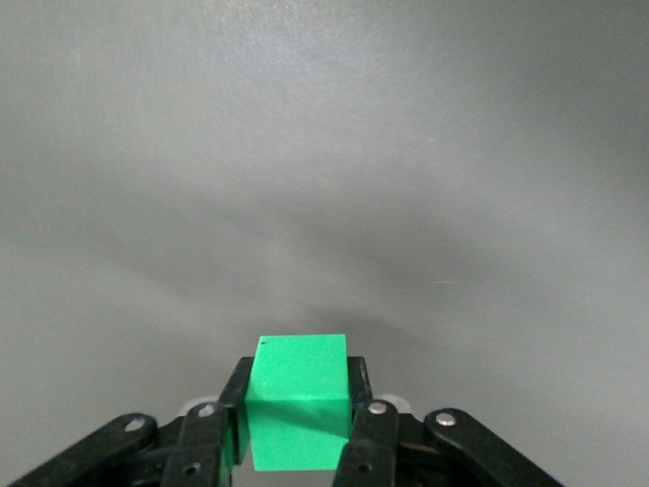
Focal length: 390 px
**Question:** Looking at this photo, what's the depth of the green cube seen at x=298, y=402, in centimeters? Answer in JSON.
**Answer:** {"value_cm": 12.6}

**Question:** the camera and the spot at pixel x=109, y=133 more than 40 cm apart? Answer in JSON.
**Answer:** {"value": false}

**Question:** does the spot at pixel x=385, y=404 sit closer to the lens than the spot at pixel x=472, y=266 does
Answer in JSON.
**Answer:** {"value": true}

**Question:** distance from camera to the spot at pixel x=284, y=66, in centimeters? Answer in JSON.
**Answer:** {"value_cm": 19.6}

**Question:** From the camera, how far is the spot at pixel x=170, y=182, in centimeters? Answer in JSON.
**Answer:** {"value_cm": 21.6}

**Question:** Range to the spot at pixel x=281, y=177, in centimeters? Answer in JSON.
**Answer:** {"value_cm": 21.2}

**Question:** what's the real distance the spot at pixel x=385, y=404 to the green cube seen at x=298, y=402
Report lengths in centimeters. Answer in JSON.
**Answer:** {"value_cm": 2.8}

**Question:** How far is the spot at pixel x=381, y=182 from where the picture was taken, in centimeters? Answer in JSON.
**Answer:** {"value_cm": 21.0}

